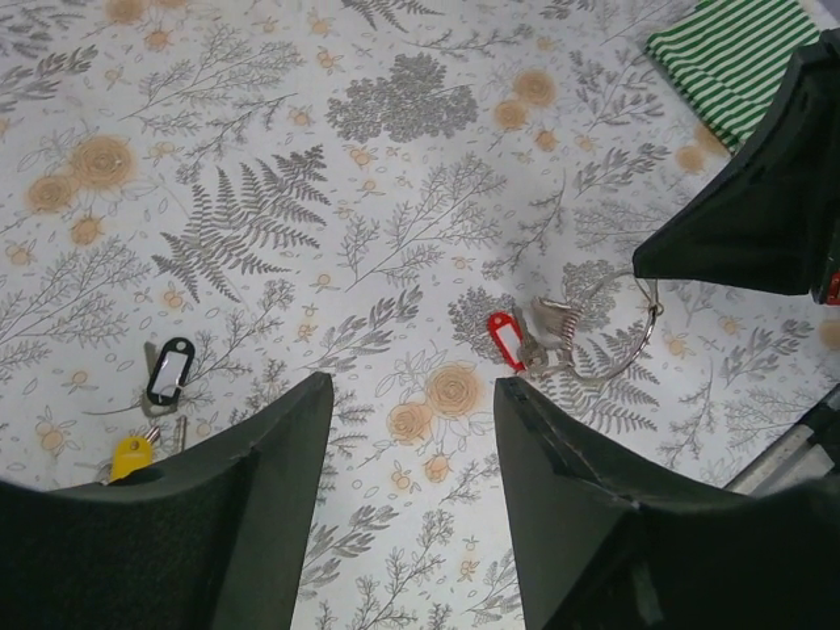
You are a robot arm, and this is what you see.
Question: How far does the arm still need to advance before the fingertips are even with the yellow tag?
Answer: 6.4 cm

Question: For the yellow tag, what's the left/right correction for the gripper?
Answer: 18.4 cm to the left

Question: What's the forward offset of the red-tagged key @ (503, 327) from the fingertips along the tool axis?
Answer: 16.8 cm

